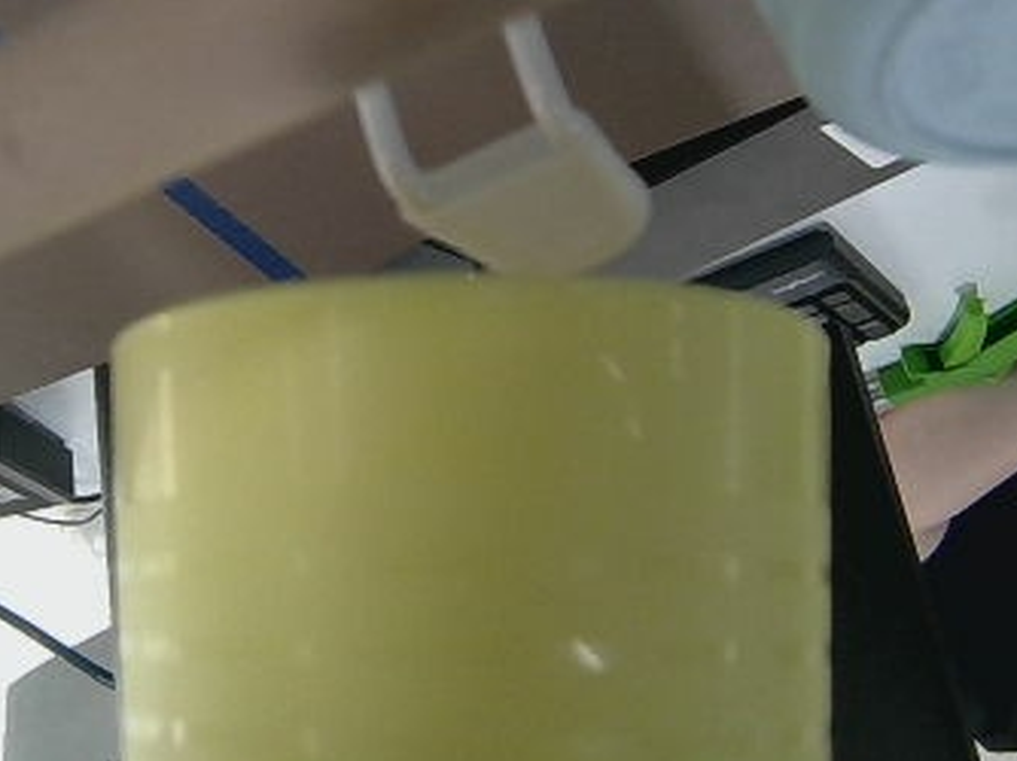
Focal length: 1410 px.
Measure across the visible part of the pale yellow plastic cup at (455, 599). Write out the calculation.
True span: about 5.1 cm
Edge pixels: (120, 599), (826, 599)
Span in the image = 826 - 120 = 706 px
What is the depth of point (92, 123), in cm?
8.6
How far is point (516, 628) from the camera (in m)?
0.088
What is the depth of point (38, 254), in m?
0.445
